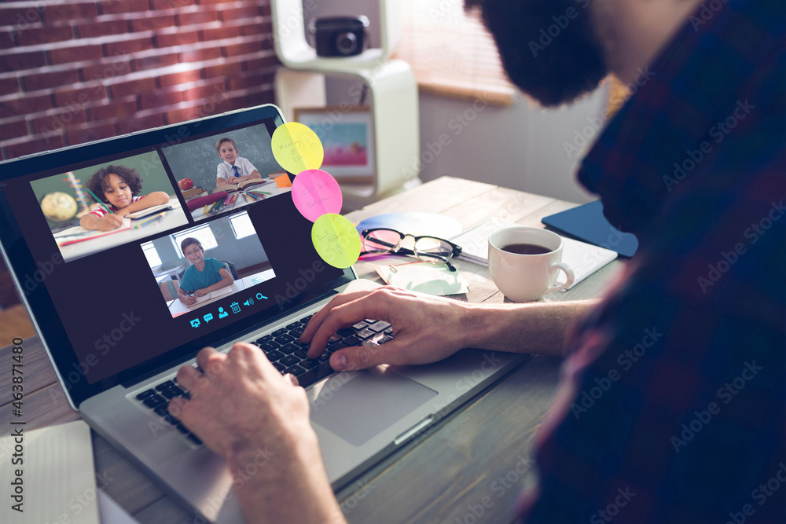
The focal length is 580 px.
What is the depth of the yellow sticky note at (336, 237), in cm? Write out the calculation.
Edge pixels: (336, 213), (336, 267)
True size: about 8.0 cm
Apparent size = 267 - 213 = 54 px
Depth = focal length * true size / apparent size = 580 * 8.0 / 54 = 85.9 cm
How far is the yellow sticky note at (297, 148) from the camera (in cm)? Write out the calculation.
Edge pixels: (296, 122), (296, 175)
True size: about 7.6 cm
Apparent size = 175 - 122 = 53 px
Depth = focal length * true size / apparent size = 580 * 7.6 / 53 = 83.2 cm
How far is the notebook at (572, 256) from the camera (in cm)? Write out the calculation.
Edge pixels: (461, 233), (595, 271)
True size: about 25.0 cm
Apparent size = sqrt((595 - 461)^2 + (271 - 233)^2) = 139 px
Depth = focal length * true size / apparent size = 580 * 25.0 / 139 = 104.3 cm
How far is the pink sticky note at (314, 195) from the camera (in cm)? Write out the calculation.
Edge pixels: (314, 169), (314, 221)
True size: about 7.6 cm
Apparent size = 221 - 169 = 52 px
Depth = focal length * true size / apparent size = 580 * 7.6 / 52 = 84.8 cm
